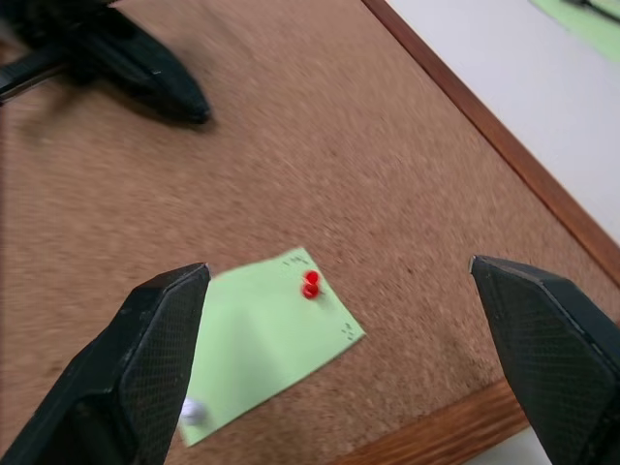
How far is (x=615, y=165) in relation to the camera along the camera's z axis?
0.25m

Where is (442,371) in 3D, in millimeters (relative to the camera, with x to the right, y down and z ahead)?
(56, 56, 153)

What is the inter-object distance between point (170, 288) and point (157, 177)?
0.416ft

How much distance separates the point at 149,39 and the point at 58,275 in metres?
0.13

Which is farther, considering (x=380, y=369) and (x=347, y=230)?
(x=347, y=230)

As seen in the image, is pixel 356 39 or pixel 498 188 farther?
pixel 356 39

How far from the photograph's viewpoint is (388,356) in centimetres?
15.4

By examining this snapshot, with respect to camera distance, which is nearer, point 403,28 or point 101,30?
point 101,30

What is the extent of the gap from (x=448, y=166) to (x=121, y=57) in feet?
0.60

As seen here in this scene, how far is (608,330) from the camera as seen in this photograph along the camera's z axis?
63 millimetres

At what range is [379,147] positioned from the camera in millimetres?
218

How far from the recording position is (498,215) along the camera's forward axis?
0.20 m

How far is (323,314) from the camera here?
16.0 cm

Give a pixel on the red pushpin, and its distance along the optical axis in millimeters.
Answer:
(310,284), 164 millimeters

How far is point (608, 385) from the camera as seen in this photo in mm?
57

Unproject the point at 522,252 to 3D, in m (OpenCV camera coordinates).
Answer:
(0.110, 0.010, 0.190)

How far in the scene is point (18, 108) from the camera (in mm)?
208

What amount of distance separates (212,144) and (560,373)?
18.3cm
